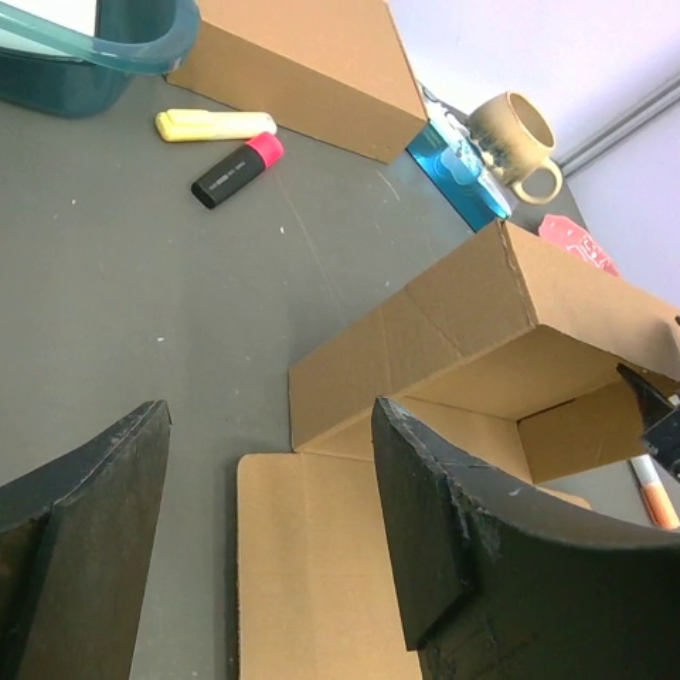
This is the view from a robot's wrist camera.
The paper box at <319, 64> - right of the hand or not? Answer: Yes
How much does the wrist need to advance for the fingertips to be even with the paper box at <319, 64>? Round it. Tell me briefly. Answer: 41 cm more.
